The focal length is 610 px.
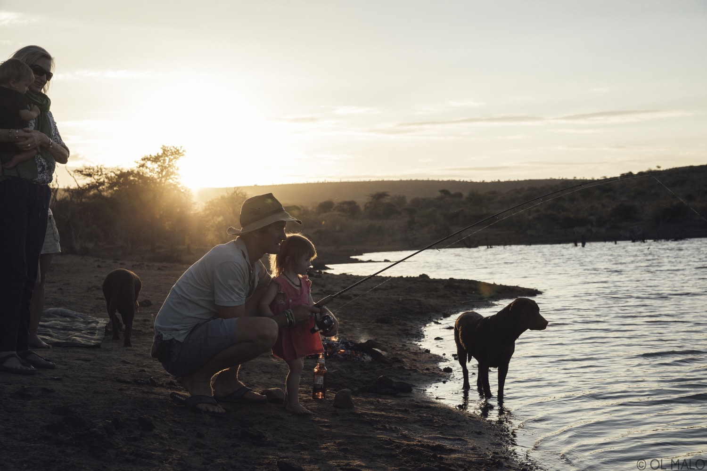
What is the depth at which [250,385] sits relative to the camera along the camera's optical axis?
19.9ft

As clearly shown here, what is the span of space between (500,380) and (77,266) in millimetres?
11737

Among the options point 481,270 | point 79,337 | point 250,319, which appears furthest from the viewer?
point 481,270

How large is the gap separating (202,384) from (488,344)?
11.7ft

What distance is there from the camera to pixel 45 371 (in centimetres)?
493

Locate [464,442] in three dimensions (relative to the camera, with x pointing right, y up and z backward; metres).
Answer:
(0.94, -1.75, -5.18)

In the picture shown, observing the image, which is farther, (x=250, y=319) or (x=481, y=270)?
(x=481, y=270)

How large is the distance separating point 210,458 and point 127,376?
198 cm

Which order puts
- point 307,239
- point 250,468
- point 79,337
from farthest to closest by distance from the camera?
point 79,337 → point 307,239 → point 250,468

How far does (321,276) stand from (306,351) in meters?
13.5

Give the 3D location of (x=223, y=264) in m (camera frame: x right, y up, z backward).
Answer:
(-0.93, -0.21, -4.36)

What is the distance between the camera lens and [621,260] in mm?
28047

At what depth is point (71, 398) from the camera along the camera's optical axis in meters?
4.28

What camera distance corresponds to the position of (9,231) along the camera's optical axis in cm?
462

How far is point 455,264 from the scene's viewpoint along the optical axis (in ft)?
95.6

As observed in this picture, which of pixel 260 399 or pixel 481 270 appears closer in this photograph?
pixel 260 399

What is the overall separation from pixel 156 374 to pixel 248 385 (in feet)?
2.95

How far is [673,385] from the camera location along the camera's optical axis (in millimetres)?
7496

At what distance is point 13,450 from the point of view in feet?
11.1

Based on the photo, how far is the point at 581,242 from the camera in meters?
39.2

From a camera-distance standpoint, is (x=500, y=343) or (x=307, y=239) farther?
(x=500, y=343)

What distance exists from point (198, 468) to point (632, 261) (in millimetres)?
27269

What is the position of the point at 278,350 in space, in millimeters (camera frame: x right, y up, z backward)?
(-610, -931, -4965)
